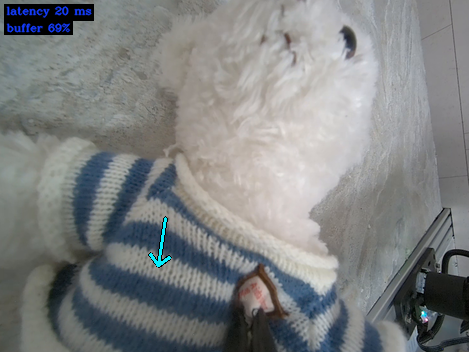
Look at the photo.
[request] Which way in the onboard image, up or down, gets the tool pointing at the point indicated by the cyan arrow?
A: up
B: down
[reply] A: up
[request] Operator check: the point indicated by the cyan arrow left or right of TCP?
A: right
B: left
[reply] B: left
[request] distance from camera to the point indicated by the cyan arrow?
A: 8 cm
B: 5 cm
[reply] A: 8 cm
